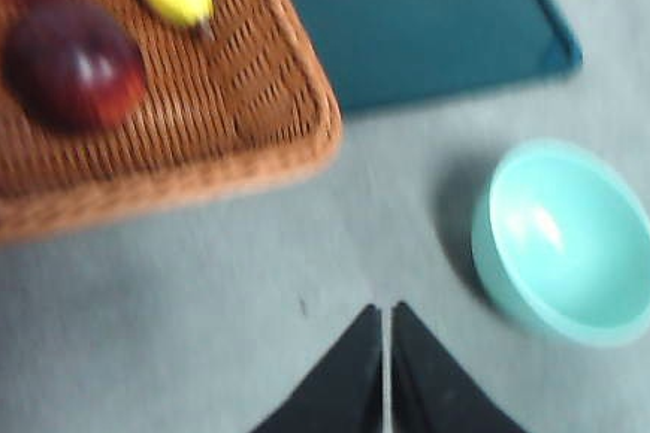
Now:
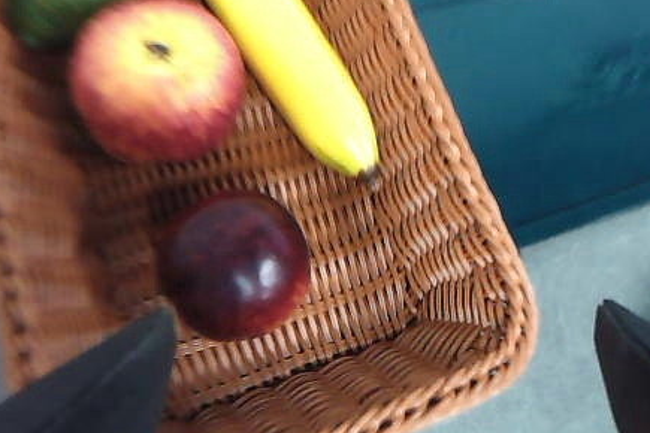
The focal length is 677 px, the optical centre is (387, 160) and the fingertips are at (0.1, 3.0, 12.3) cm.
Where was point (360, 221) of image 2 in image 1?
[196, 76]
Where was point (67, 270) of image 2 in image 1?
out of view
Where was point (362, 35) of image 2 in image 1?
out of view
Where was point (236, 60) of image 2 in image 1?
out of view
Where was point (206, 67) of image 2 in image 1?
out of view
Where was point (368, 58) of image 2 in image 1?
out of view
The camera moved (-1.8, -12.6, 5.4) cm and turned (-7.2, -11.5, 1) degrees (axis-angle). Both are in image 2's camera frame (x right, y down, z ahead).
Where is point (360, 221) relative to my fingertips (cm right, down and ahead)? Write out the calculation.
Match in image 1: (196, 76)
Lens distortion: small
Corrected for the turn = (196, 76) rotated by (7.2, 11.5, -1) degrees = (332, -6)
Shift in y = -6 - 221 = -227 px
Pixels from centre = -6 - 160 = -166 px
Depth = (focal length * move down - pixels from centre * move ahead) / shift = (677 * (-12.6) - (-166) * 5.4) / (-227) = (-8530.2 - (-896.4)) / (-227) = -7633.8 / (-227) = 33.6 cm
Right of the camera = (x - centre x) * depth / focal length = (360 - 387) * 33.6 / 677 = -1.3 cm
Down from the camera = (y - centre y) * depth / focal length = (221 - 160) * 33.6 / 677 = 3.0 cm
From the fingertips = (right, down, depth) - fingertips = (-1.3, 3.0, 33.6) - (0.1, 3.0, 12.3) = (-1.4, 0.0, 21.3) cm
Between the fingers? no
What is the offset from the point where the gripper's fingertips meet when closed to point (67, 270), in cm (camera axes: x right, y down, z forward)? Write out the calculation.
Match in image 1: out of view, so can't triangulate
Depth by eye ~ 27.3 cm
Right of the camera = (x - centre x) * depth / focal length = (67 - 387) * 27.3 / 677 = -12.9 cm
Down from the camera = (y - centre y) * depth / focal length = (270 - 160) * 27.3 / 677 = 4.4 cm
From the fingertips = (right, down, depth) - fingertips = (-12.9, 4.4, 27.3) - (0.1, 3.0, 12.3) = (-13.0, 1.4, 15.0) cm
Between the fingers? no
